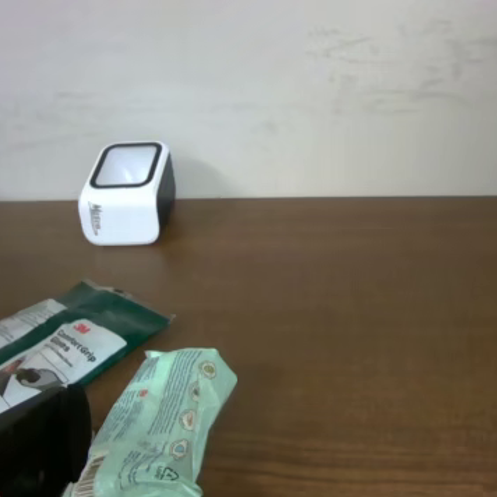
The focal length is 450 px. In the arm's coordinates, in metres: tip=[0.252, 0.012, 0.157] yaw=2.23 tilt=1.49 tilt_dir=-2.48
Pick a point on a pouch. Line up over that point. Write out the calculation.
Pouch: pixel (154, 425)
Where the gripper would land: below the image
Gap right in the image ~ -0.092 m
Gap up in the image ~ 0.112 m
Image right, in the arm's axes = (cos(yaw), sin(yaw)) = (cos(2.23), sin(2.23)) = (-0.612, 0.790)
Image up, in the arm's axes = (-sin(yaw), cos(yaw)) = (-0.790, -0.612)
Move = gap right * image right + gap up * image up = -0.092 * (-0.612, 0.790) + 0.112 * (-0.790, -0.612) = (-0.032, -0.141) m
Goal = tip + move = (0.252, 0.012) + (-0.032, -0.141) = (0.220, -0.129) m
Length of the move = sqrt((-0.032)**2 + (-0.141)**2) = 0.145 m
Lined up already (within 0.02 m)? 0.145 >= 0.02, so no
